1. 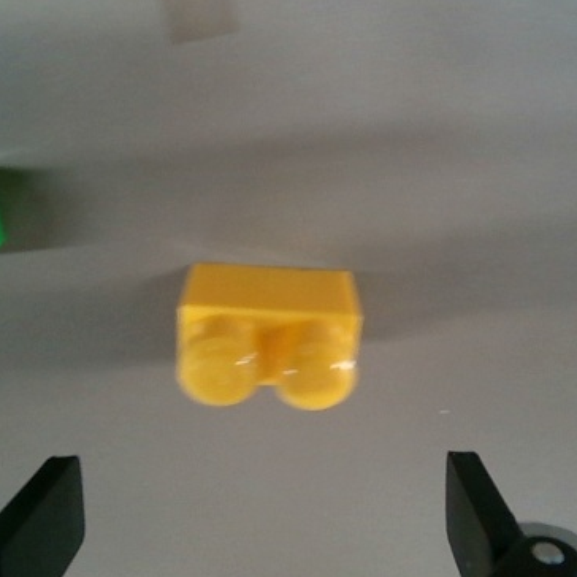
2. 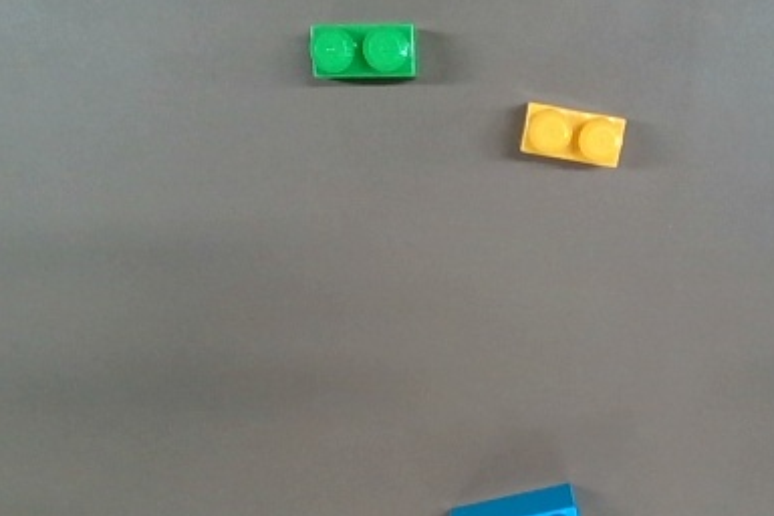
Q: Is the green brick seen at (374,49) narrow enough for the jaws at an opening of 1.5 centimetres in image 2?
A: no
